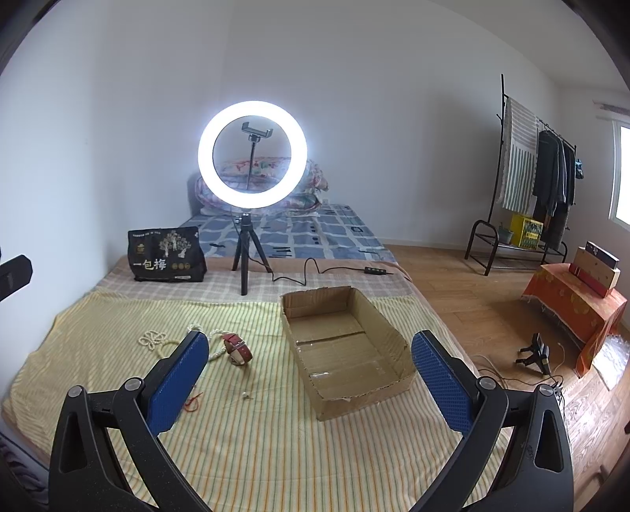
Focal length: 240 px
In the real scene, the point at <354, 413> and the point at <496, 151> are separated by 2.43 m, point to point.
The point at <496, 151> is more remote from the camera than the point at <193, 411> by 1.29 m.
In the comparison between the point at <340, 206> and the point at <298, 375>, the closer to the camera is the point at <298, 375>.
